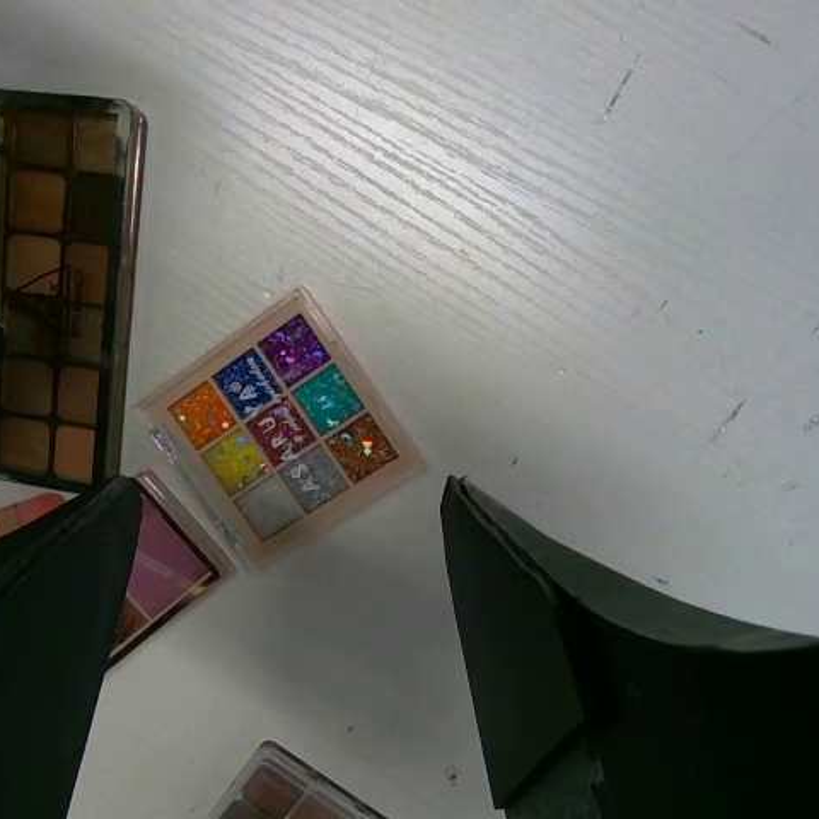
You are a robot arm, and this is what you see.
Query: Someone behind the camera is looking at the multicolour palette at (285, 435). Which way should they turn their head to see the brown eyeshadow palette at (62, 162), left or right?
[A] left
[B] right
Result: A
Query: Would nudging the camera rightward bring the multicolour palette at (285, 435) closer to the middle of the view?
[A] yes
[B] no
Result: B
